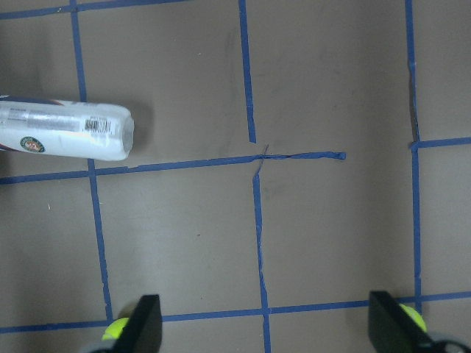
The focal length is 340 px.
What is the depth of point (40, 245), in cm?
52.7
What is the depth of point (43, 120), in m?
0.439
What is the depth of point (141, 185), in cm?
51.7
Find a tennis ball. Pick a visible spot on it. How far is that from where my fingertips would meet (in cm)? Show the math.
Where the fingertips would meet: at (262, 300), depth ≈ 16.0 cm
Tennis ball: at (113, 331), depth ≈ 49.2 cm
Forward = object depth - fingertip depth = 49.2 - 16.0 = 33.2 cm
Right of the fingertips ≈ -18.9 cm
Down from the fingertips ≈ 16.4 cm
Straight-line distance = √(forward² + right² + down²) = √(33.2² + (-18.9)² + 16.4²) = 41.6 cm
